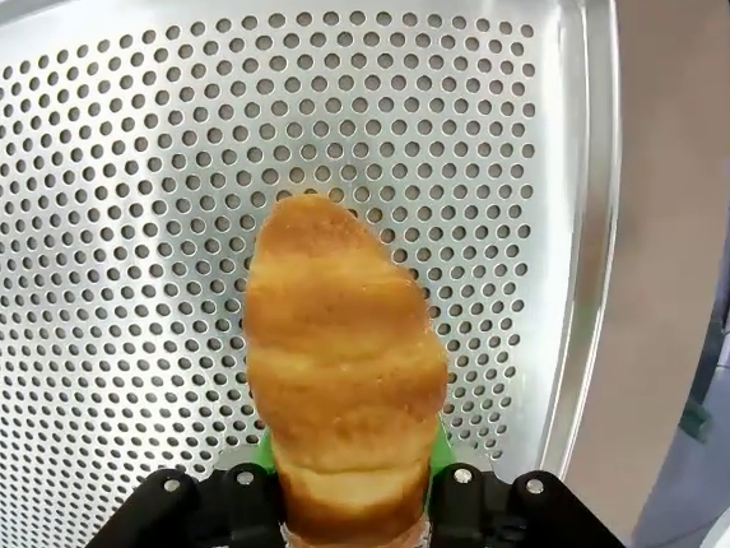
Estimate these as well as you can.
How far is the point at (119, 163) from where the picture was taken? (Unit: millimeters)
Its depth is about 131mm.
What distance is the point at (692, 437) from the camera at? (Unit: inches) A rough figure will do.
Looks like 56in.
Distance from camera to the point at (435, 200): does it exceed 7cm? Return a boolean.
True
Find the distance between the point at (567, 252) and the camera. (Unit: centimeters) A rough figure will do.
That's 16cm.
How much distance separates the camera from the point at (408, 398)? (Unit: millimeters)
100mm or so.
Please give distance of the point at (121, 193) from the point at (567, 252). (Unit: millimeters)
About 158mm.
